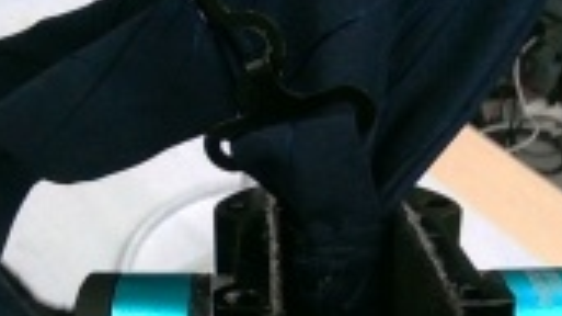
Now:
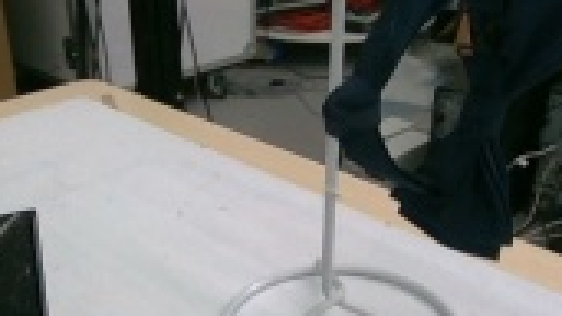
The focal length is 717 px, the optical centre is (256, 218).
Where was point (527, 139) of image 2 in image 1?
out of view
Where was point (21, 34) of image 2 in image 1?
out of view
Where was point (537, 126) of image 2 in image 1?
out of view
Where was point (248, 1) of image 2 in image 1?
out of view
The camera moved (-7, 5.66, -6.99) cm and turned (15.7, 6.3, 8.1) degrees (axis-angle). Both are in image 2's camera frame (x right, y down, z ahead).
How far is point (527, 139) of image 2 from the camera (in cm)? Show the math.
In image 1: out of view, so can't triangulate
Estimated depth ≈ 168.4 cm
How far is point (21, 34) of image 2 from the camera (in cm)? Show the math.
In image 1: out of view, so can't triangulate
Estimated depth ≈ 247.3 cm
